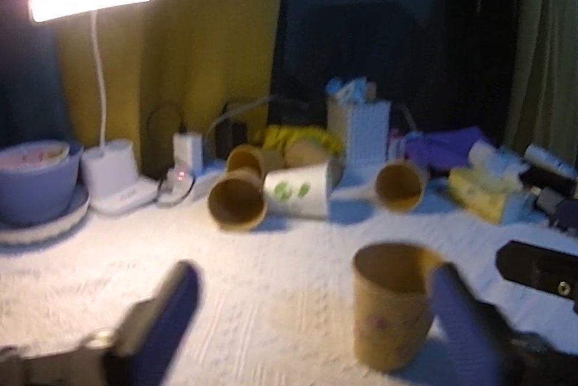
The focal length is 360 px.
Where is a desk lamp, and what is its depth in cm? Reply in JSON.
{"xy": [113, 179], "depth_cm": 46.7}
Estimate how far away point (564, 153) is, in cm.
103.5
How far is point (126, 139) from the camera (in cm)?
50.6
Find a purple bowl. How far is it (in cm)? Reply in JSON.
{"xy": [24, 198], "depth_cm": 33.4}
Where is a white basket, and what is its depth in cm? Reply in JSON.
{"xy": [362, 126], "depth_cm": 66.6}
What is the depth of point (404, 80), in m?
1.092
